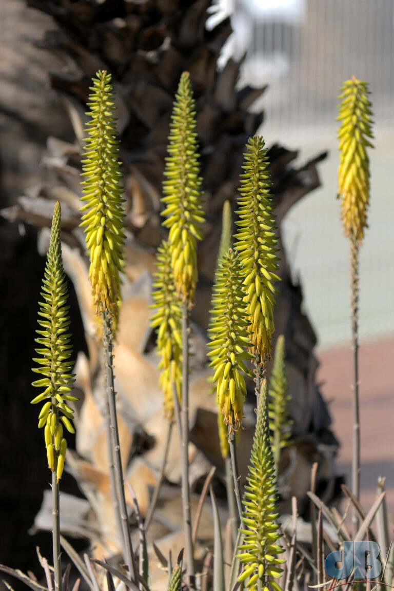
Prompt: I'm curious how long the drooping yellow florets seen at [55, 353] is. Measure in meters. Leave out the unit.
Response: 0.31

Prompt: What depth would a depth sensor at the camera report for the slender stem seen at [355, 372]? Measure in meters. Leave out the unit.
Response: 1.56

